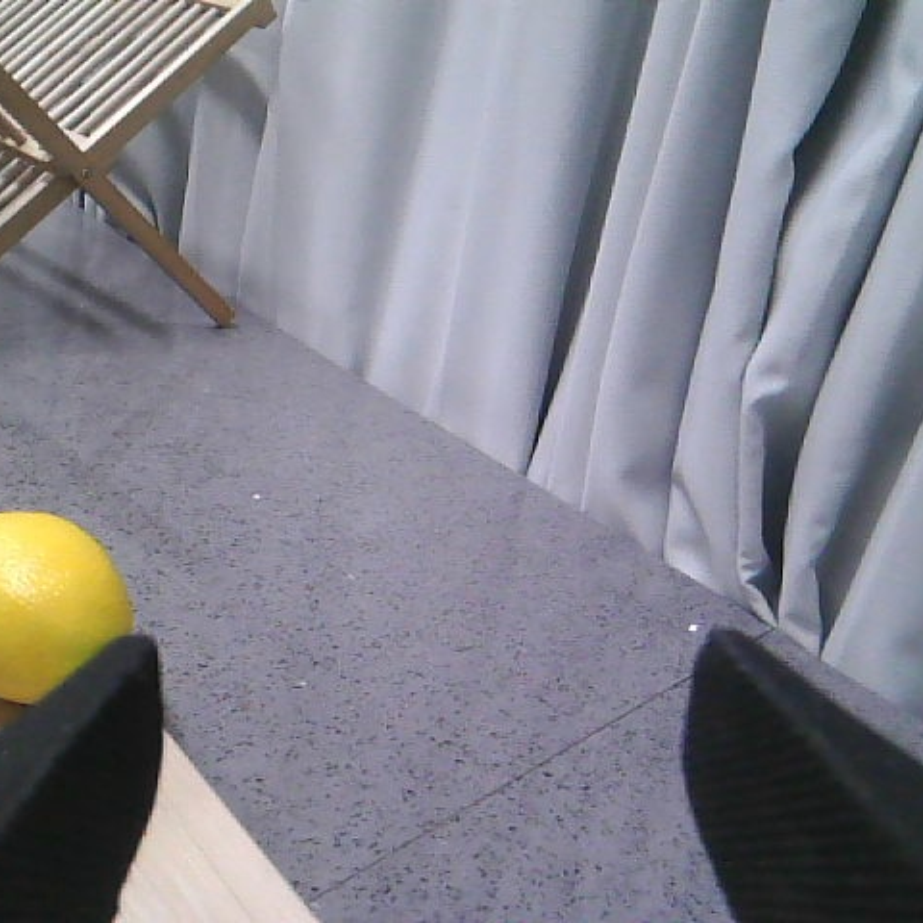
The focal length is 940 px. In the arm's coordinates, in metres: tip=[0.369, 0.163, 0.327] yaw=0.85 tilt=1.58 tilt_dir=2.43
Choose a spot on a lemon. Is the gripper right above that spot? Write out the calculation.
Lemon: pixel (25, 597)
Spot straight below the gripper: below the image
Error right in the image ≈ -0.124 m
Error up in the image ≈ 0.192 m
Image right, in the arm's axes = (cos(yaw), sin(yaw)) = (cos(0.85), sin(0.85)) = (0.660, 0.751)
Image up, in the arm's axes = (-sin(yaw), cos(yaw)) = (-0.751, 0.660)
Move = error right · image right + error up · image up = -0.124 · (0.660, 0.751) + 0.192 · (-0.751, 0.660) = (-0.226, 0.034) m
Goal = tip + move = (0.369, 0.163) + (-0.226, 0.034) = (0.143, 0.197) m
Length of the move = √((-0.226)² + 0.034²) = 0.229 m
Lined up (within 0.02 m)? 0.229 ≥ 0.02, so no
